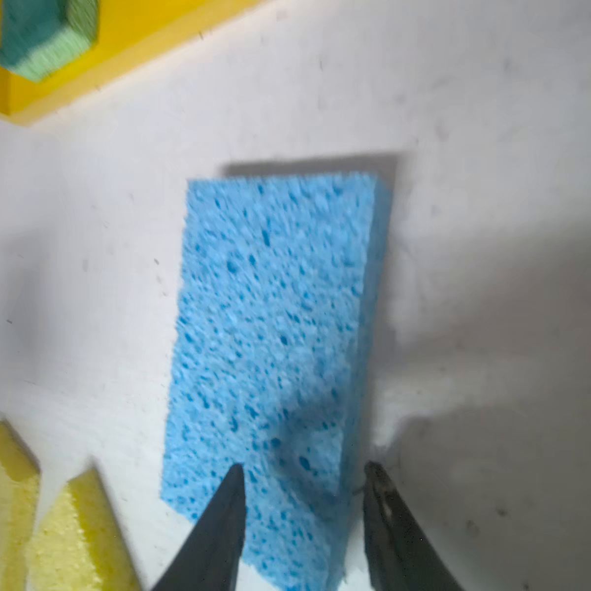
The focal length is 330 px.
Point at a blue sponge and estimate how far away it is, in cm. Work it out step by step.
Location: (285, 239)
Edges: (250, 564), (291, 176)
Size in the image = √((291 - 250)² + (564 - 176)²) = 390 px
Real size ≈ 11.8 cm
Depth = focal length × real size / size in the image = 330 × 11.8 / 390 = 10.0 cm
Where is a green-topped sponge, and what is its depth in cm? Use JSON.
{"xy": [49, 29], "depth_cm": 16.3}
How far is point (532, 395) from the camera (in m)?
0.08
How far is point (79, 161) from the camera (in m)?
0.20
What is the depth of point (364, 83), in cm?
10.7
